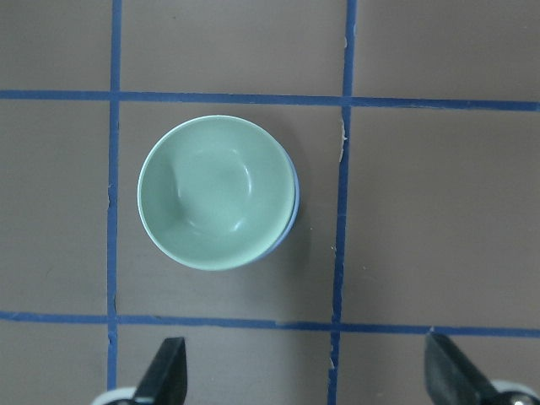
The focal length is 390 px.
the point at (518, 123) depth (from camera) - 45.8 centimeters.
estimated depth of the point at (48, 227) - 48.6 centimeters.
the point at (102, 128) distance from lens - 47.6 centimeters.
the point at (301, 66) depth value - 46.2 centimeters.
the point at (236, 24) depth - 46.0 centimeters.
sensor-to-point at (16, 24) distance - 47.3 centimeters.
